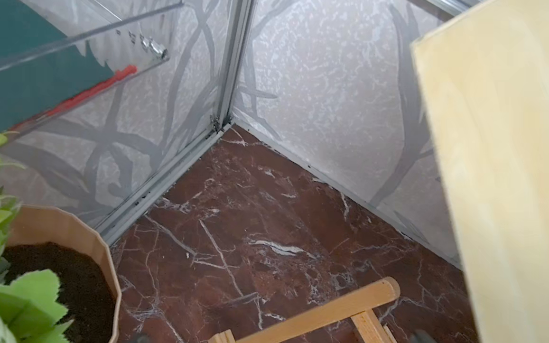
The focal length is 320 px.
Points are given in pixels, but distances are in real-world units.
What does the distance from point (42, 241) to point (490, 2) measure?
1.371 feet

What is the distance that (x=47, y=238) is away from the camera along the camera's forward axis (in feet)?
1.102

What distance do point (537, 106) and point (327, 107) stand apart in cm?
49.7

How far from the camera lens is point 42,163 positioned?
0.376 m

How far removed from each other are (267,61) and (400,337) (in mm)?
519

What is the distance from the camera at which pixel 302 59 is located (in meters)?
0.585

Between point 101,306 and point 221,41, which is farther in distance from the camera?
point 221,41

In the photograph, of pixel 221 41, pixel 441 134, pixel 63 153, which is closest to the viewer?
pixel 441 134

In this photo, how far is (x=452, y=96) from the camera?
0.527 ft

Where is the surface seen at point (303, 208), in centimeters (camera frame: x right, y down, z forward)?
(5.8, 6.8, 62.8)

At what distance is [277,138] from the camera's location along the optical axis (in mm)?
720

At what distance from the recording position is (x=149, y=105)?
50.3cm

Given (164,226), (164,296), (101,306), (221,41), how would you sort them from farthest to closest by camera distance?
(221,41) → (164,226) → (164,296) → (101,306)

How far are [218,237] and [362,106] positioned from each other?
13.38 inches

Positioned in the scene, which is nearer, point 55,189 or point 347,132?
point 55,189

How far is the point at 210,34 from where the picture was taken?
0.549 m

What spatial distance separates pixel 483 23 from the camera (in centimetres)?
14.6

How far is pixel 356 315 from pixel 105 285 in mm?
246

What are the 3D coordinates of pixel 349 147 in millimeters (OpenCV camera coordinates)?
(154, -46, 653)

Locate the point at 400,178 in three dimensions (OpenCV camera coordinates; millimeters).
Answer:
(254, 13, 639)

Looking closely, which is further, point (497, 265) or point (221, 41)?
point (221, 41)

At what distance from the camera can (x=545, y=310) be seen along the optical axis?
140mm

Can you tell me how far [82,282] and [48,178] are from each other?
0.466ft
